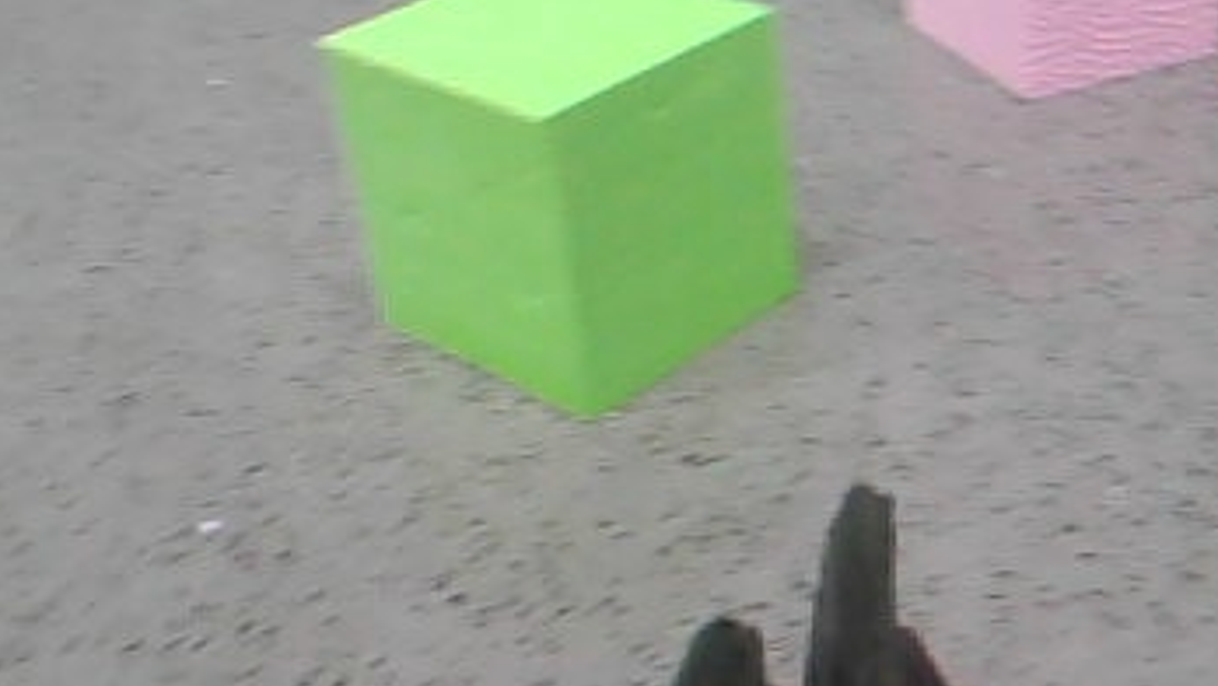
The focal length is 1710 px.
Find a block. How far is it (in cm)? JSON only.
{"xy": [561, 120], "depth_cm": 28.6}
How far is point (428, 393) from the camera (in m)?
0.326
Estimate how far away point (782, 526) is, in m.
0.287
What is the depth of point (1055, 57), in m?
0.425
